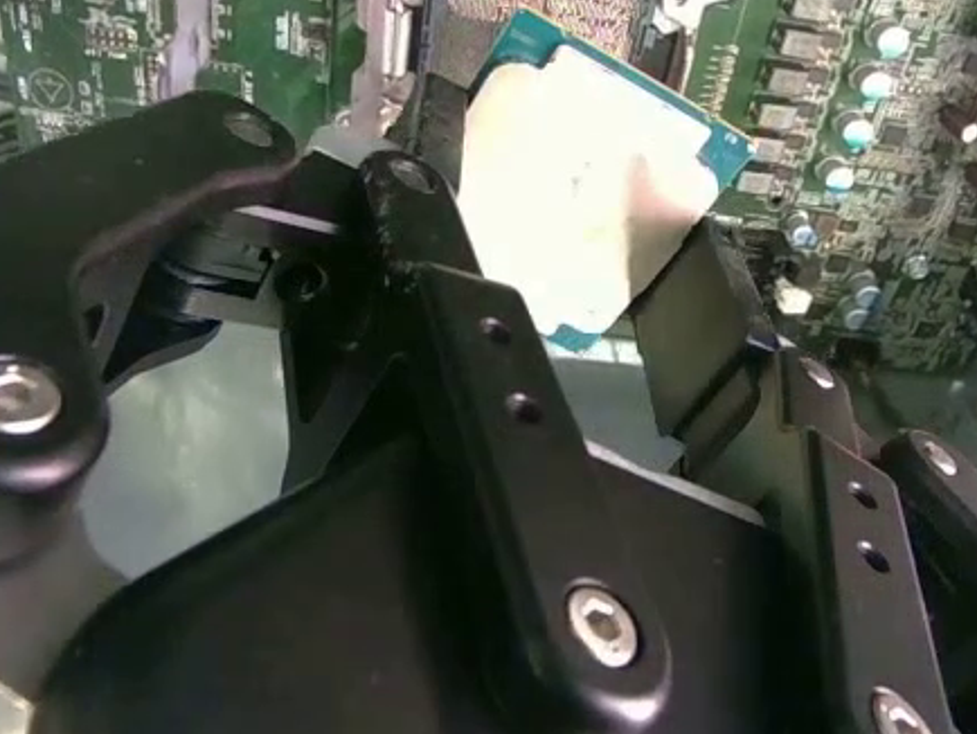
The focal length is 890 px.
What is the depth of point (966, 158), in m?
0.258
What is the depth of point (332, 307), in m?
0.110
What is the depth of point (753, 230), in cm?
27.1
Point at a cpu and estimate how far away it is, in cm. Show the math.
Location: (581, 201)
Edge pixels: (464, 125), (671, 252)
Apparent size = sqrt((671 - 464)**2 + (252 - 125)**2) = 243 px
Physical size ~ 4.1 cm
Depth = focal length * physical size / apparent size = 890 * 4.1 / 243 = 15.0 cm
